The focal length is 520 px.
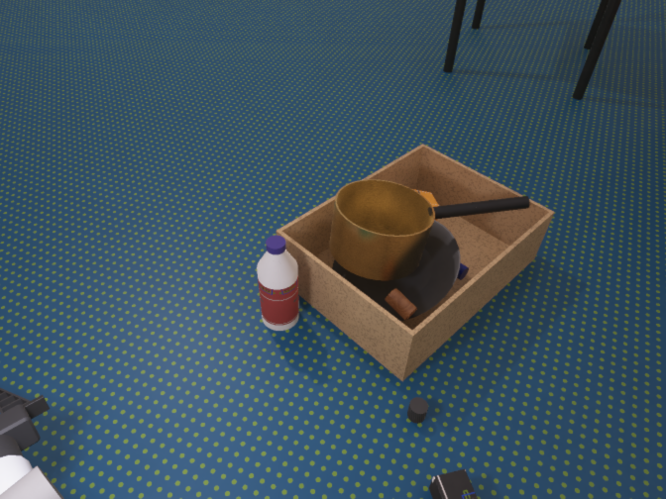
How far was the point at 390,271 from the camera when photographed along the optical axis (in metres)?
0.86

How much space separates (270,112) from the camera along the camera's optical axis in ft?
4.58

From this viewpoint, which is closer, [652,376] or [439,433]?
[439,433]

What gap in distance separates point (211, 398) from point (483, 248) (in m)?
0.59

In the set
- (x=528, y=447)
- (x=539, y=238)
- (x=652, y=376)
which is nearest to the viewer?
(x=528, y=447)

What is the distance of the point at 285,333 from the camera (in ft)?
2.87

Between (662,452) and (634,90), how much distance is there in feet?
3.85

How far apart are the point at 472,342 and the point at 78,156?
988mm

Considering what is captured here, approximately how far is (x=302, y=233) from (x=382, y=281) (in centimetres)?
16.8

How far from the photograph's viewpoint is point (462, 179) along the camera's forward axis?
104.7cm

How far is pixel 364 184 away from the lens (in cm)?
93.3

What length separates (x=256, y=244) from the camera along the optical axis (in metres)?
1.03

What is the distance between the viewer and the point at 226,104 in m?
1.42

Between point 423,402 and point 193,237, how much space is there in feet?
1.83

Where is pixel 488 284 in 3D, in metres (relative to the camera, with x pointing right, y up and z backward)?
(0.260, -0.059, -0.874)

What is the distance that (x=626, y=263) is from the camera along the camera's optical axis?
1020 mm

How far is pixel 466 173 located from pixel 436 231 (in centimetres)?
16.4

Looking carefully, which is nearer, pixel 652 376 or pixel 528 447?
pixel 528 447

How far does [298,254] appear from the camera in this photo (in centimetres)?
86.2

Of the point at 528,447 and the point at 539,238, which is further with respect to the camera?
the point at 539,238

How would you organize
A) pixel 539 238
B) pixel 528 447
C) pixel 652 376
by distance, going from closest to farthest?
pixel 528 447 < pixel 652 376 < pixel 539 238

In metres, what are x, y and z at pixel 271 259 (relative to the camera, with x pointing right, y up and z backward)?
(-0.094, -0.016, -0.782)

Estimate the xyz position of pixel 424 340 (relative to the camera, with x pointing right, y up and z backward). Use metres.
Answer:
(0.138, -0.137, -0.782)
